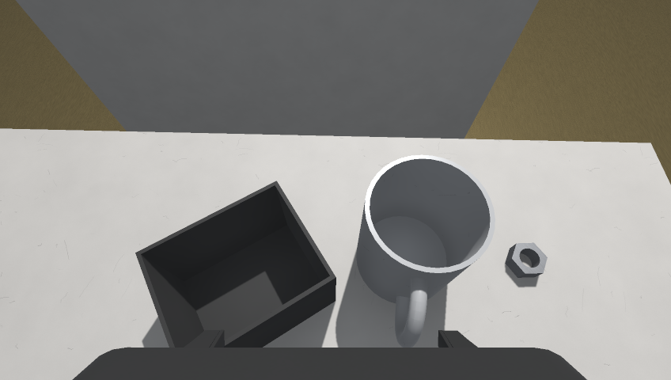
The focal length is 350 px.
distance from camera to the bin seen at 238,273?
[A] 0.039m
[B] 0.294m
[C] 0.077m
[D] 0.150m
[B]

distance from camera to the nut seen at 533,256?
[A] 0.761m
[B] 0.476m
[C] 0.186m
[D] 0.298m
[D]

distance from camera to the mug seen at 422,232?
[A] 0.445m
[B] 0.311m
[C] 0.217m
[B]

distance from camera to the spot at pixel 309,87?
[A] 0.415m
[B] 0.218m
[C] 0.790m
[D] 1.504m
[C]

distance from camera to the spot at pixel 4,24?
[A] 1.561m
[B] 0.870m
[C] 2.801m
[A]

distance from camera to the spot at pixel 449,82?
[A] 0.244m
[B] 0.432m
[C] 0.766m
[C]

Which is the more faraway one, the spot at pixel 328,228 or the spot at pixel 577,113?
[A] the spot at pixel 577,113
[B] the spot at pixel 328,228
[A]

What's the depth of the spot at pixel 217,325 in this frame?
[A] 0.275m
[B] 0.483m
[A]

